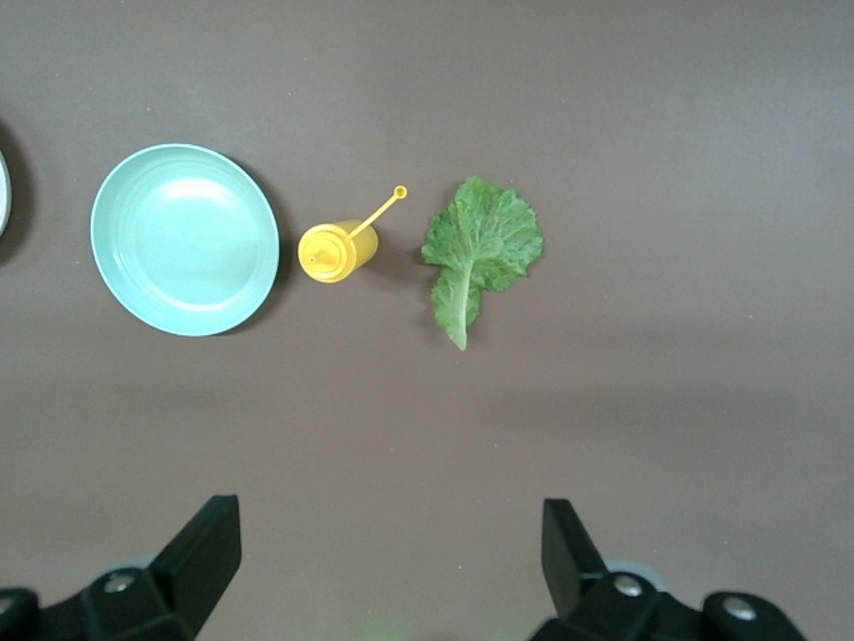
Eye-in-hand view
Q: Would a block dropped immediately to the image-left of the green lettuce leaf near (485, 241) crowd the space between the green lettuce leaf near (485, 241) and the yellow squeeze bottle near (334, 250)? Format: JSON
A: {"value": "yes"}
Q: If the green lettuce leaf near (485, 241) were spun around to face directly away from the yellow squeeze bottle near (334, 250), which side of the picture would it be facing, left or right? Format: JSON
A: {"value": "right"}
